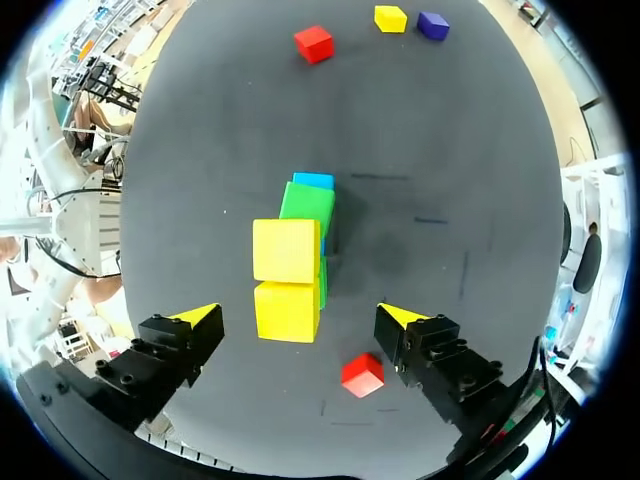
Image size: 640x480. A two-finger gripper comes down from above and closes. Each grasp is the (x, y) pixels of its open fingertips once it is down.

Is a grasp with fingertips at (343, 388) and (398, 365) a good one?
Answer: Yes

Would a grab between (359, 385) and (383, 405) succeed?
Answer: No

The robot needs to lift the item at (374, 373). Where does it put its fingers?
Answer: [[334, 385], [401, 363]]

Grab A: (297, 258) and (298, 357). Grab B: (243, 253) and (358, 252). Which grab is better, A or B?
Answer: B

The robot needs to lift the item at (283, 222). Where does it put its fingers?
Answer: [[257, 217], [337, 321]]

